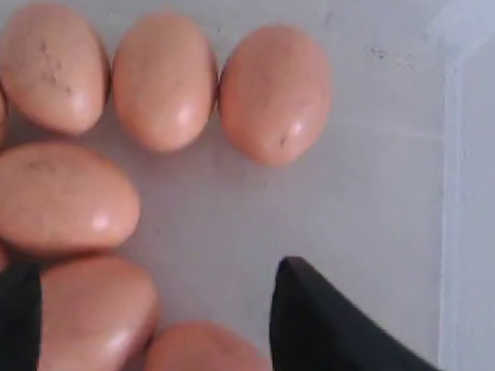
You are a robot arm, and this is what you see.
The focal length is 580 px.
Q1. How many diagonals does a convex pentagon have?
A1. A convex pentagon has five diagonals.

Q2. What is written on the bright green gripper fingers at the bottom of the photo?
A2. The gripper fingers are black rather than bright green, and no writing is visible on them.

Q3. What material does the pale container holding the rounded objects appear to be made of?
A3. The container appears to be made of translucent plastic.

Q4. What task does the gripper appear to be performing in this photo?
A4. The gripper appears to be picking up eggs from, or placing them into, a container.

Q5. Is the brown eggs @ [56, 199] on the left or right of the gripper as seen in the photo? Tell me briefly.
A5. Looks like left.

